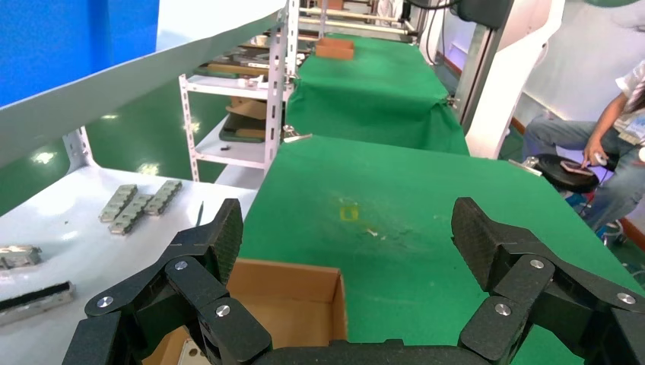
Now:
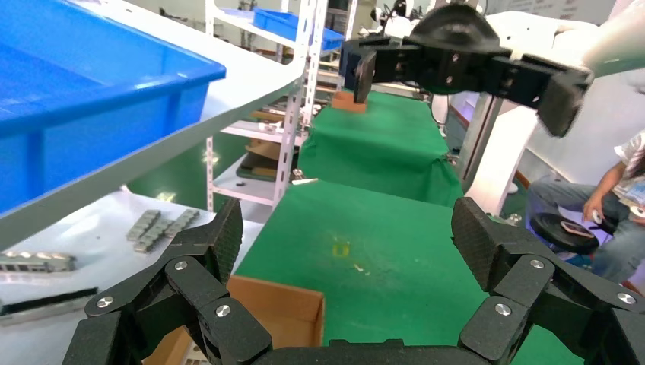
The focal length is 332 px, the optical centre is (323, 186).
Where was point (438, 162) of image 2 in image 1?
[437, 107]
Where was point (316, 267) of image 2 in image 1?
[324, 235]
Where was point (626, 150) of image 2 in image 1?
[629, 82]
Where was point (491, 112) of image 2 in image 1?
[489, 50]
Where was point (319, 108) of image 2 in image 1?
[302, 57]
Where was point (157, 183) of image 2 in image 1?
[134, 155]
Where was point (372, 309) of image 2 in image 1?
[395, 279]
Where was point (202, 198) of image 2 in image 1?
[186, 167]
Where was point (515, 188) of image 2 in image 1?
[508, 131]
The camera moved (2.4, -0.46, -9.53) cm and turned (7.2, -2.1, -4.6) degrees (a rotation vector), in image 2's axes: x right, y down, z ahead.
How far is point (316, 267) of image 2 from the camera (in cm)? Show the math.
Same point in image 1: (324, 235)
Lens distortion: small
Without the rotation = (324, 235) rotated by (-7.2, 2.1, 4.6) degrees = (331, 279)
Disparity in x = 331 - 316 = 15 px
Pixels from centre = 331 - 323 = 8 px
Depth = (focal length · move right - pixels from centre · move ahead) / disparity = (332 · 2.4 - 8 · (-9.53)) / 15 = (796.8 - (-76.24)) / 15 = 873.04 / 15 = 58.2 cm
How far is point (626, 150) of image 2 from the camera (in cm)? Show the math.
Same point in image 1: (629, 82)
Lens distortion: small
Without the rotation = (629, 82) rotated by (-7.2, 2.1, 4.6) degrees = (649, 149)
Disparity in x = 649 - 626 = 23 px
Pixels from centre = 649 - 323 = 326 px
Depth = (focal length · move right - pixels from centre · move ahead) / disparity = (332 · 2.4 - 326 · (-9.53)) / 23 = (796.8 - (-3106.78)) / 23 = 3903.58 / 23 = 169.7 cm
